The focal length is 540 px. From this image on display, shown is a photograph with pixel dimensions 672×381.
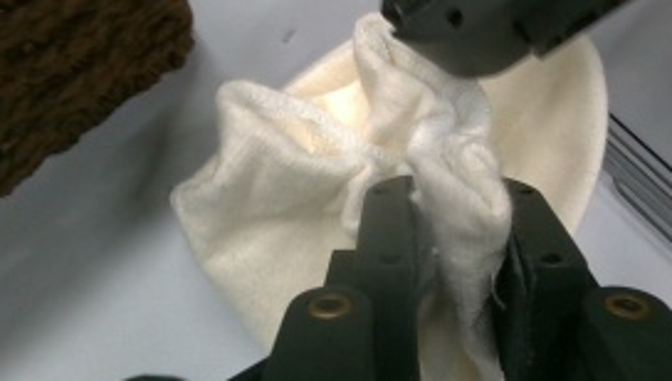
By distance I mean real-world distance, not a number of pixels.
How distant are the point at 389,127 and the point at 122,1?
63 mm

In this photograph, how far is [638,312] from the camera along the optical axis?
0.195 feet

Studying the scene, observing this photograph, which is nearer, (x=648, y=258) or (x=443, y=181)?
(x=443, y=181)

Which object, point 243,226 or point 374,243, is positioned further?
point 243,226

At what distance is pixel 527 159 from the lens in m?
0.097

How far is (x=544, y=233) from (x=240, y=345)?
0.081 metres

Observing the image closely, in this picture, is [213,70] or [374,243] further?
[213,70]

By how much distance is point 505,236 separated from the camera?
7.7 cm

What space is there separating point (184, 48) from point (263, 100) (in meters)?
0.055

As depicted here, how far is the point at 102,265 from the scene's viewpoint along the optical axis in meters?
0.132

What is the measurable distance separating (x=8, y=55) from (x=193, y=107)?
0.044m

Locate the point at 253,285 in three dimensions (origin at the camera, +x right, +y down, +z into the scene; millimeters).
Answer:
(-15, 18, 103)

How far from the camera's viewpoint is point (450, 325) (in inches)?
3.38

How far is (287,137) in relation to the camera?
0.302ft

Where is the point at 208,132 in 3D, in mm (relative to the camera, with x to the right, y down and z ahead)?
(-32, -15, 143)

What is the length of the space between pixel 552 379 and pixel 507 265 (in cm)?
1.7

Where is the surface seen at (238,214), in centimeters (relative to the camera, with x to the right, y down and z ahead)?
(-1.7, 0.4, 9.8)

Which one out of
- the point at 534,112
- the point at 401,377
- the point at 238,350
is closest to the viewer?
the point at 401,377

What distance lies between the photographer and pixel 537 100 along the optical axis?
0.097 m

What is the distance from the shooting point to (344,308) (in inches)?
2.55

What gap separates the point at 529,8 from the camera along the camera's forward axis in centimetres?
8.1

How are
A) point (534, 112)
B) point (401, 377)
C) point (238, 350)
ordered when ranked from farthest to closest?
point (238, 350) > point (534, 112) > point (401, 377)

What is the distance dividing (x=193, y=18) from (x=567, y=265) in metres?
0.124
